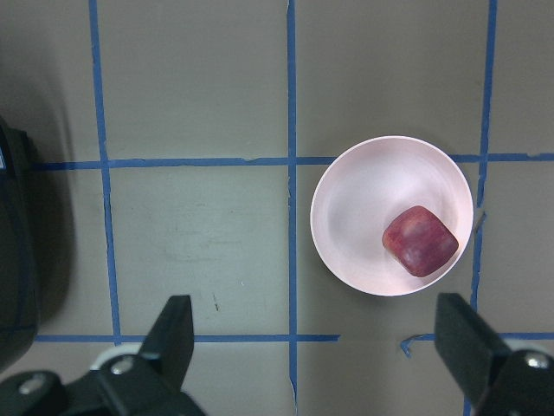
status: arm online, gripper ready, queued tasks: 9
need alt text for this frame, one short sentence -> A dark red object sits on a pale round plate on a surface marked with blue lines.
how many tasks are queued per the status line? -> There are 9 tasks queued.
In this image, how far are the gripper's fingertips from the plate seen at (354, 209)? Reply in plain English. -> My estimate: 365mm.
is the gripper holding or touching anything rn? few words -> Nothing, it looks empty
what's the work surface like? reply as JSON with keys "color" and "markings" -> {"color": "grey-beige", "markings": "blue grid lines"}
